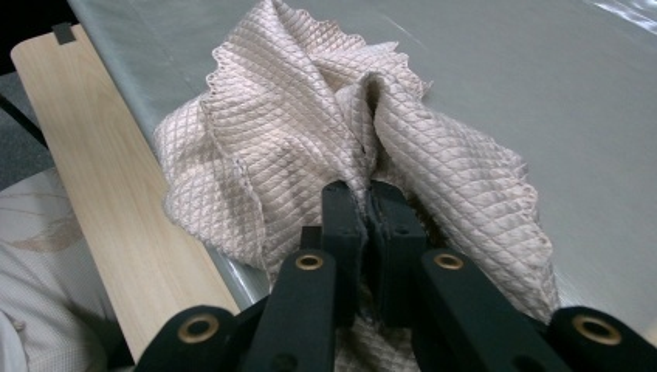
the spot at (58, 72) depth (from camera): 416 mm
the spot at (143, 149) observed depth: 359 mm
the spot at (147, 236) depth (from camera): 309 mm
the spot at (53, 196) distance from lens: 377 mm
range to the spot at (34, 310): 312 mm
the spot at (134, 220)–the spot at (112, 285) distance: 61 mm
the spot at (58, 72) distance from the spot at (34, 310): 285 mm
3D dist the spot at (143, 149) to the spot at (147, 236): 104 mm
